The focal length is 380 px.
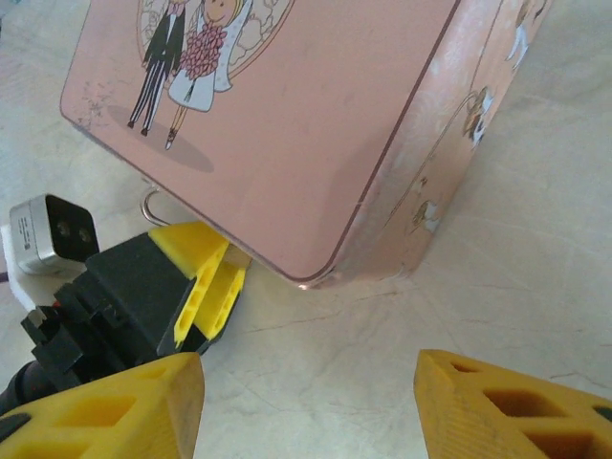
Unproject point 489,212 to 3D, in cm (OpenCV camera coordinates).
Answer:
(8.9, -0.9, 17.7)

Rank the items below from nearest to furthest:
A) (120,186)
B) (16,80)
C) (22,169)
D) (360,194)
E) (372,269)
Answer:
(360,194)
(372,269)
(120,186)
(22,169)
(16,80)

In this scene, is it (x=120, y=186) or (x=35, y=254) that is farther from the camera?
(x=120, y=186)

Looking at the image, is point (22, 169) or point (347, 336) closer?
point (347, 336)

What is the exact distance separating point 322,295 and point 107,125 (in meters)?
0.160

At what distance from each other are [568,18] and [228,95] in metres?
0.155

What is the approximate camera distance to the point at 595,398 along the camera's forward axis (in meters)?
0.066

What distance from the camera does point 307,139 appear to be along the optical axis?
0.135 meters

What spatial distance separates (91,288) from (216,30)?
135mm

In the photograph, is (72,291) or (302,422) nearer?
(72,291)

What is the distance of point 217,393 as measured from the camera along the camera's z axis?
0.263 metres

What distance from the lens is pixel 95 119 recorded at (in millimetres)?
225

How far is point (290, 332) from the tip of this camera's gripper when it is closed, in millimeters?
144

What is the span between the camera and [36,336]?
0.172m

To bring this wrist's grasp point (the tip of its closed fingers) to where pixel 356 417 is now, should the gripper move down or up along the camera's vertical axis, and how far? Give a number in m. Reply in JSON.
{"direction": "down", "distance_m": 0.067}

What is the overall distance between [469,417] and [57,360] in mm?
170

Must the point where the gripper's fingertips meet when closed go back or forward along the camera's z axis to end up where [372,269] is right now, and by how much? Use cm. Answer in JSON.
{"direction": "forward", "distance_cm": 5.4}

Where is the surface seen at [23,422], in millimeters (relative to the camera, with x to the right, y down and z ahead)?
(-47, 32, 62)

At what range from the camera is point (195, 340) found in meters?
0.222

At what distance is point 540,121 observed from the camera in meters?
0.169

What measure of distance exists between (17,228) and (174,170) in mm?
107

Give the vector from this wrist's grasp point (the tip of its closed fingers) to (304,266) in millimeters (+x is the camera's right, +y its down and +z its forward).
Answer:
(0, -23, 37)

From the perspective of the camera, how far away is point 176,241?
184 mm

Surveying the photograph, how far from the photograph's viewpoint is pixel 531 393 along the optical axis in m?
0.069

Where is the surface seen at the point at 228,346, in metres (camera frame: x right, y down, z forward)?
(-0.051, 0.081, 0.261)

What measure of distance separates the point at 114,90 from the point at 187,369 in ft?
0.629

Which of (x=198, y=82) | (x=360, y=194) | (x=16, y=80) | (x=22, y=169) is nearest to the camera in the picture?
(x=360, y=194)
